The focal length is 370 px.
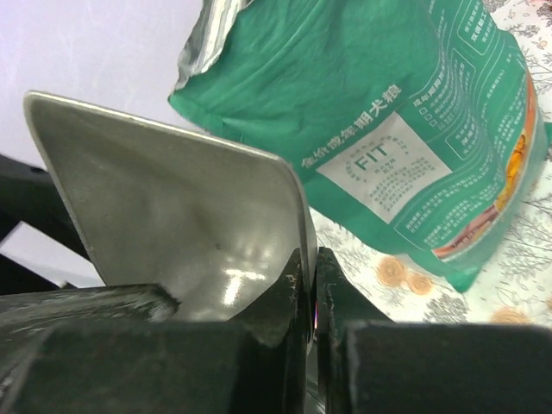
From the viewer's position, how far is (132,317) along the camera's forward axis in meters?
0.13

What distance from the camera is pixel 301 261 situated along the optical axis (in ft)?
0.41

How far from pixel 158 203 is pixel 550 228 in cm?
40.4

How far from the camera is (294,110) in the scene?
0.17m

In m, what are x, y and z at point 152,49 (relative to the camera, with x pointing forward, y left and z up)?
(0.746, 0.236, 0.303)

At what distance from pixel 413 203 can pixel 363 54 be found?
0.385 feet

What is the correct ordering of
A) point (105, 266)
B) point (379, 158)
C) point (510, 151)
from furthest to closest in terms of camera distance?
point (510, 151), point (379, 158), point (105, 266)

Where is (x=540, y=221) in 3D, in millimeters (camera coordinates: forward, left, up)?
(373, -285, -15)

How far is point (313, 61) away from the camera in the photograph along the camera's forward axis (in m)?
0.15

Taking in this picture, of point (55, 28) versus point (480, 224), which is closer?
point (480, 224)

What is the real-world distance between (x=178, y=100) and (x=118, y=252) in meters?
0.07

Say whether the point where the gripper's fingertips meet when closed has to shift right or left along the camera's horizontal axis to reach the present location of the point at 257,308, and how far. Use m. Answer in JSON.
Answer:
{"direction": "left", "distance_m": 0.019}

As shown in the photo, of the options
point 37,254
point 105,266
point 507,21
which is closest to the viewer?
point 105,266

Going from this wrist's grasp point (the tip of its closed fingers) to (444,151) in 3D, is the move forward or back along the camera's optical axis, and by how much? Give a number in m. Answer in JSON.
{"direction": "forward", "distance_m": 0.058}

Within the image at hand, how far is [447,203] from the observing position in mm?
245

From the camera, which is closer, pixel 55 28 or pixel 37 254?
pixel 55 28

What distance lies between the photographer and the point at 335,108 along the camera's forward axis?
6.64 inches

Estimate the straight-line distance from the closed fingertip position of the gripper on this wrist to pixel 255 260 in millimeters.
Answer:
26

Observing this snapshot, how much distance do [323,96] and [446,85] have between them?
0.07 meters

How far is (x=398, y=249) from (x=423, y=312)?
0.693ft

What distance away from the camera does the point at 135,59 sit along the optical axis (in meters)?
0.73

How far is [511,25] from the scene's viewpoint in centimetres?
45.2

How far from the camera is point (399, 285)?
454mm

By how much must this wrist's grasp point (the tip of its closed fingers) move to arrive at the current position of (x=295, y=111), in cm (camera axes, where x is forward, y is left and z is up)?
(1.9, 0.6, 6.3)

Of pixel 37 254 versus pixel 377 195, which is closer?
pixel 377 195

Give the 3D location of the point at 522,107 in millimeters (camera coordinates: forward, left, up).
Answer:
(245, -173, 70)

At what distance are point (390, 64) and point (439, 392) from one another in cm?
15.9
